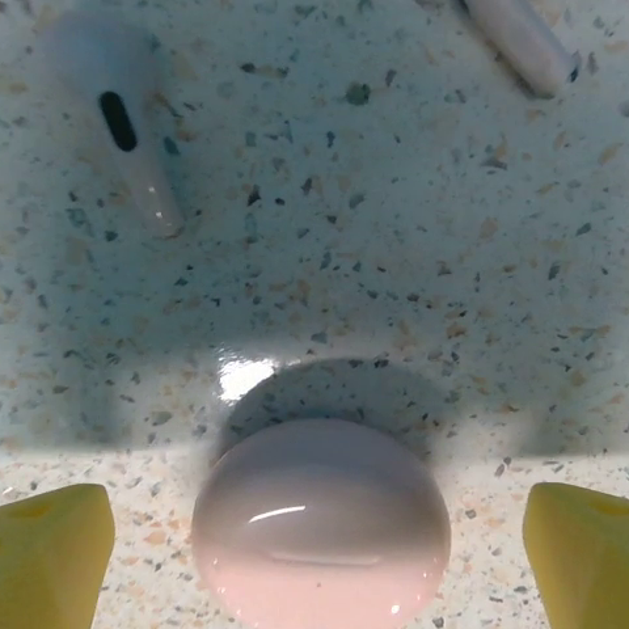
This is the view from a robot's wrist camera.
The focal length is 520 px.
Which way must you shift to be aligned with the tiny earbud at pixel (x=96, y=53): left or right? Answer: Left
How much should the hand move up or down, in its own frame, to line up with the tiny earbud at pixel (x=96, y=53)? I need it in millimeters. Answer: Up by 74 mm
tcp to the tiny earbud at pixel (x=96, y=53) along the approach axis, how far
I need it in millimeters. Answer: 12 mm
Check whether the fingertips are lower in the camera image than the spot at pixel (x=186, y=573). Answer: No
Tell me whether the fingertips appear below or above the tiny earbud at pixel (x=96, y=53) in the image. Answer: Below
